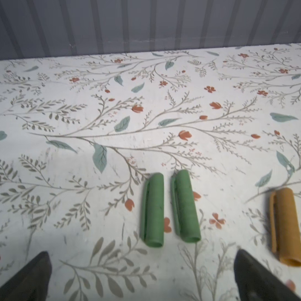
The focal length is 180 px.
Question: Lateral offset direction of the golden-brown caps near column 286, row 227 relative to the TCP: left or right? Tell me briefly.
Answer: Easy: right.

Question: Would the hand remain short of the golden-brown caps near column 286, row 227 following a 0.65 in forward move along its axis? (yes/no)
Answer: yes

